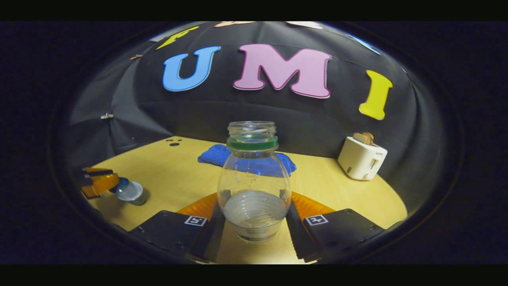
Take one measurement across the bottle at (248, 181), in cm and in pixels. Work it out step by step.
Physical size ~ 5.6 cm
Edges: (218, 181), (289, 181)
Size in pixels = 289 - 218 = 71 px
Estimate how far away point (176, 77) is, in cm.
45.9
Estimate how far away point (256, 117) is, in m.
0.554
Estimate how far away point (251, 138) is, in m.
0.085
